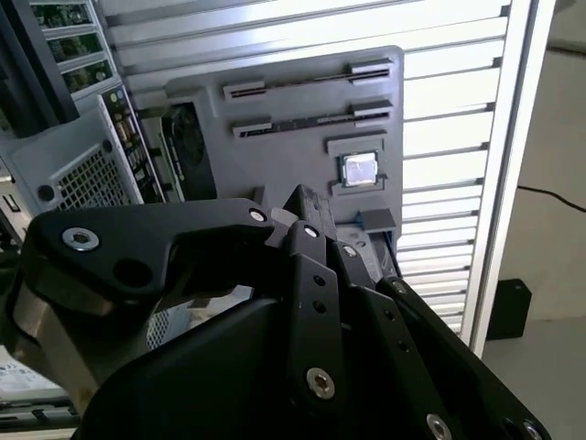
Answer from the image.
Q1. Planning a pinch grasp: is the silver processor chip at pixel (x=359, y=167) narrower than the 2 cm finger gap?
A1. no

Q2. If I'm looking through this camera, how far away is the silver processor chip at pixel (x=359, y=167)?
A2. Around 357 mm.

